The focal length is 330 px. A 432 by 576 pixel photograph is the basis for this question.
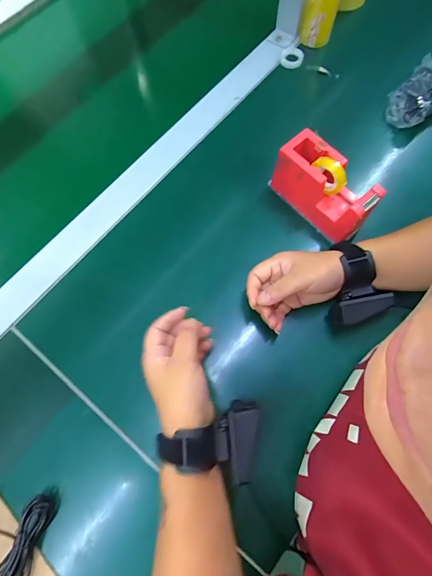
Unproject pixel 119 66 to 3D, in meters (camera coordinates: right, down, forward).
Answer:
(-0.306, -0.701, 1.032)

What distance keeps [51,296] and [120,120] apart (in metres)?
0.536

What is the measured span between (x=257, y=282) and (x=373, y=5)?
1.733 feet

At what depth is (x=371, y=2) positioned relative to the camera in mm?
526

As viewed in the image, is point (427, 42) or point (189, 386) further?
point (427, 42)

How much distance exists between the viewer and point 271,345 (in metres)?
0.421

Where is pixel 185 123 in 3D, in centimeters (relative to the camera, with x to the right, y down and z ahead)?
(-4.6, -25.3, 50.1)

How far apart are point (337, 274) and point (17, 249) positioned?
39.95 inches

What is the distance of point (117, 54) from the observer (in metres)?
0.978

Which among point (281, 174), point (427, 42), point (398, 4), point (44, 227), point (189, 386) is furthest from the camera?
point (44, 227)

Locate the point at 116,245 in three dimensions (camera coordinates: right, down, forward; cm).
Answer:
(-16.0, -6.8, 52.6)

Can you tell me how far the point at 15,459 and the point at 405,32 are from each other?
916 millimetres

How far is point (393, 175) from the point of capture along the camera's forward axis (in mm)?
472

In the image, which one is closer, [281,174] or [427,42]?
[281,174]

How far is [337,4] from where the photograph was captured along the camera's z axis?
1.650ft

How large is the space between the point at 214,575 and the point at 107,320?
0.383m

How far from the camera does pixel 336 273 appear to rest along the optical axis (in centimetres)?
34.8

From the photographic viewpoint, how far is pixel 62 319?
1.738 ft

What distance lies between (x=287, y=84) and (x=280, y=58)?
4.3 centimetres

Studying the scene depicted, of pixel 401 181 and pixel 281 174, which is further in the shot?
pixel 401 181

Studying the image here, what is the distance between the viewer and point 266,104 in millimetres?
550

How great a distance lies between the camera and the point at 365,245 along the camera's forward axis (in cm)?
37.2

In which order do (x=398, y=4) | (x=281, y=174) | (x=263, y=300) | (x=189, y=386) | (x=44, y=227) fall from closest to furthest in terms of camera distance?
(x=189, y=386)
(x=263, y=300)
(x=281, y=174)
(x=398, y=4)
(x=44, y=227)
